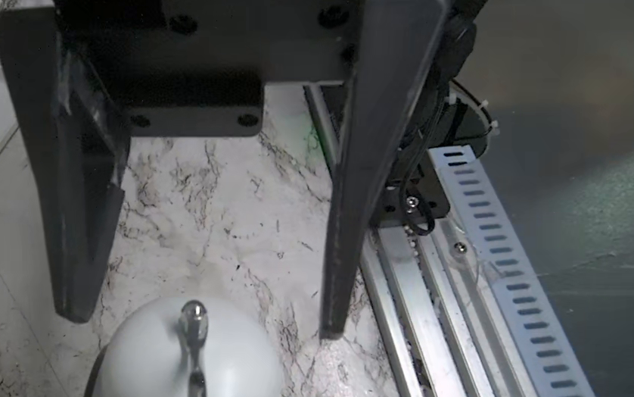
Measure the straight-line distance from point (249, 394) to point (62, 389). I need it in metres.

They're about 0.25 metres apart.

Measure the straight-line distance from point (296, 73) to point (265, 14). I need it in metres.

They're about 0.03 metres apart.

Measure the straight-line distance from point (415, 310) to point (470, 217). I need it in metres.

They're about 0.10 metres apart.

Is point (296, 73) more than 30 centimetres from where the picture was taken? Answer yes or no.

no

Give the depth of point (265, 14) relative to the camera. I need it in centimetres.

14 centimetres or so.

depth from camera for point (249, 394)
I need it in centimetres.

Looks like 11 centimetres.

